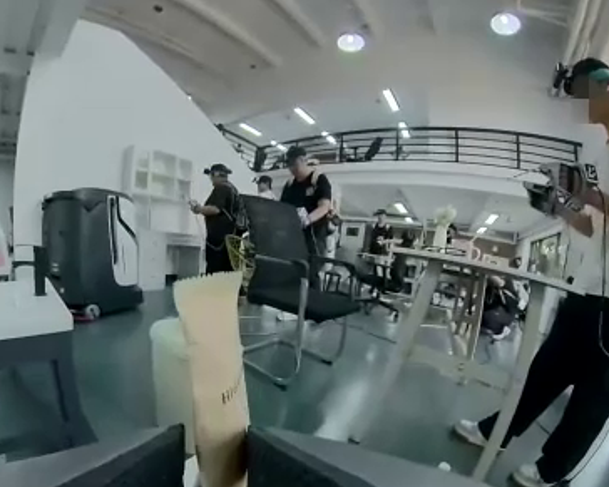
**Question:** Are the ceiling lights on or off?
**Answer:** On

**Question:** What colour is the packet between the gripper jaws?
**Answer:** The packet is tan.

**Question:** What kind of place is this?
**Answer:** It is a large indoor workspace with an upper level.

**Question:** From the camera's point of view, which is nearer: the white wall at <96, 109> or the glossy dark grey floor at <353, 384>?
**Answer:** the glossy dark grey floor

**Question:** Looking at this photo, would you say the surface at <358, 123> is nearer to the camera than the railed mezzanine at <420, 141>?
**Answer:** no

